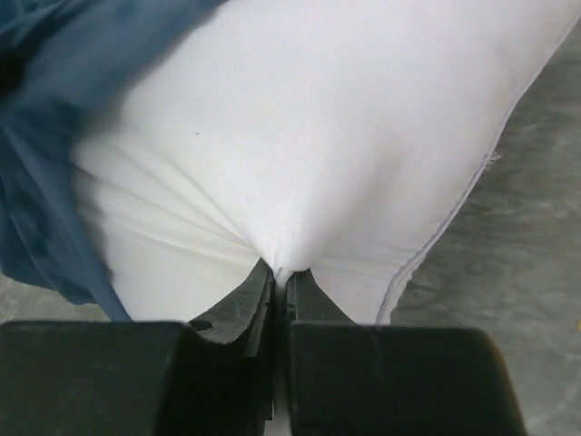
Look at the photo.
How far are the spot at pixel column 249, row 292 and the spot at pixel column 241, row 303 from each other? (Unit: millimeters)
9 mm
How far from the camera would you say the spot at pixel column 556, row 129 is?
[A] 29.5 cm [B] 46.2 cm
A
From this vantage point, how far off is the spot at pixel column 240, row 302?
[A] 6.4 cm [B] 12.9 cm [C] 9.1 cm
C
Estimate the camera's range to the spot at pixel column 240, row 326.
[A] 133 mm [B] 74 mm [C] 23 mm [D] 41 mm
B
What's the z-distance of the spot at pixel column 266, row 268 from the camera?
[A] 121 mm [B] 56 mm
A
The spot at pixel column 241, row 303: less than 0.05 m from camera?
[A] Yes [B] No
B
